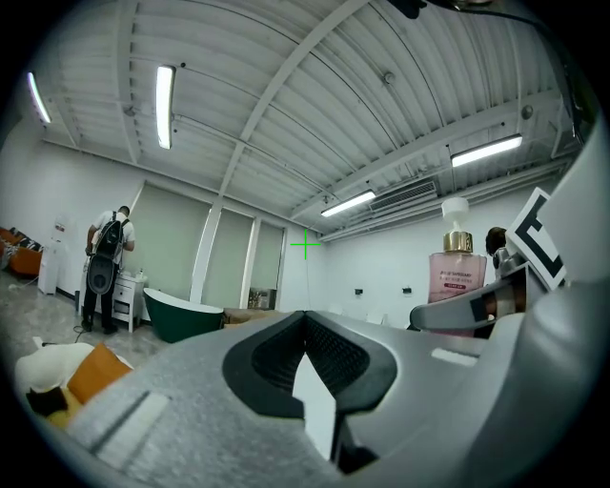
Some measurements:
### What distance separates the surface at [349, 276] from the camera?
Approx. 3.83 m

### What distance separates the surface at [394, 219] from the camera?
Approx. 2.87 m

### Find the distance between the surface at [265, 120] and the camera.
Approx. 1.53 m

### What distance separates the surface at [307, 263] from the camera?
Approx. 4.12 m

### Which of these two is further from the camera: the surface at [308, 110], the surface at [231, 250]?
The surface at [231, 250]

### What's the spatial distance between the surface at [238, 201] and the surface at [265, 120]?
Approx. 2.11 m

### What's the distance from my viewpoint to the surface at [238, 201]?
Approx. 3.23 m

